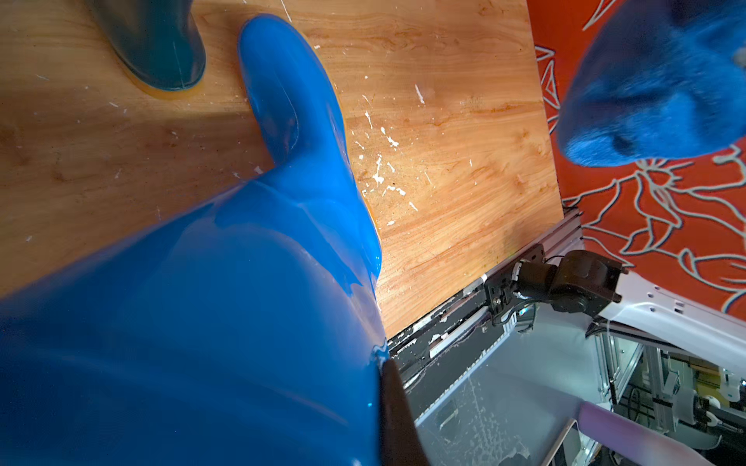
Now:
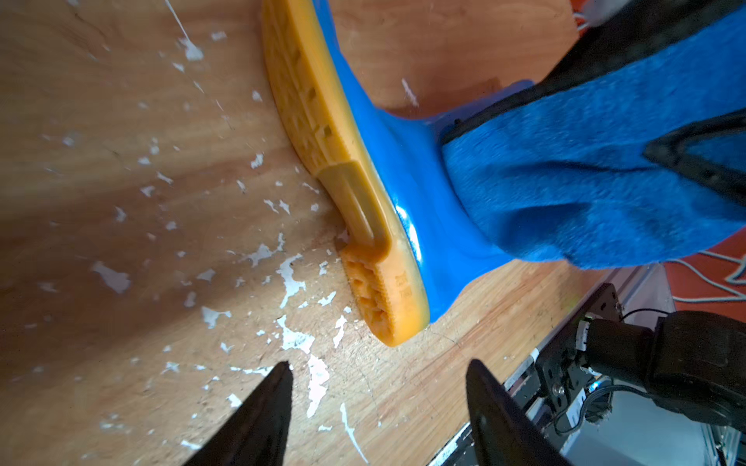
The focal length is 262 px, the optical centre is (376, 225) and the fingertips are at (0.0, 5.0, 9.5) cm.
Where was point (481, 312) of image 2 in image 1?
[452, 241]
